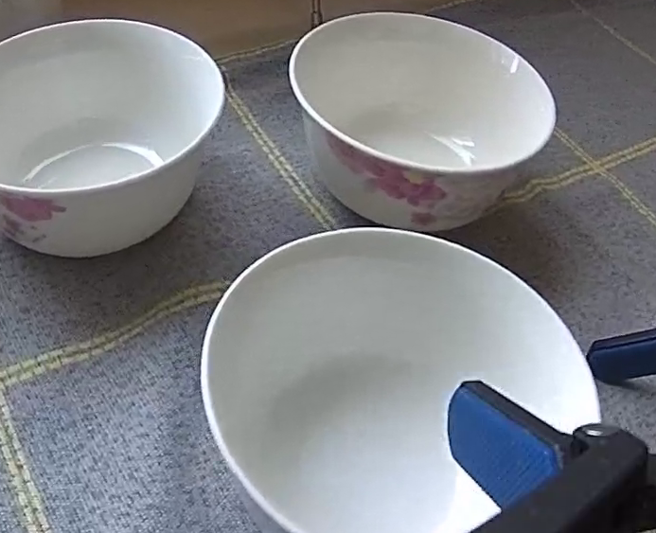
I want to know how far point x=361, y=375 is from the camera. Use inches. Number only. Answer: 9.1
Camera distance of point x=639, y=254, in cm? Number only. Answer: 30.8
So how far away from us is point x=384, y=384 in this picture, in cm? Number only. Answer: 23.4
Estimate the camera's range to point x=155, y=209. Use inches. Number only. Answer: 9.4
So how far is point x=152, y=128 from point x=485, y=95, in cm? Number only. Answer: 15.0
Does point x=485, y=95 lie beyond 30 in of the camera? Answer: no
